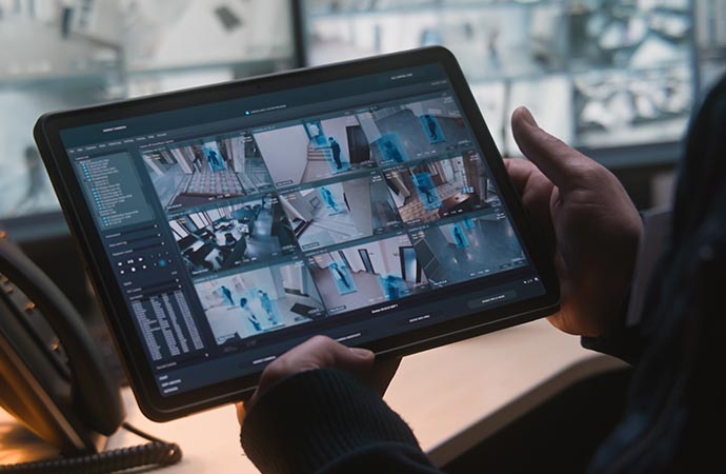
Please report the distance between the lens and the tablet. Roughly is fine. -> 0.96 metres
Please report the distance between the lens and the surface at x=692, y=346. Roughly is fine. -> 0.67 metres
Please report the distance between the lens and the surface at x=349, y=311. Roughly is fine. -> 0.95 metres
Please report the distance between the lens and the surface at x=253, y=151. Roughly is fine. -> 0.96 metres
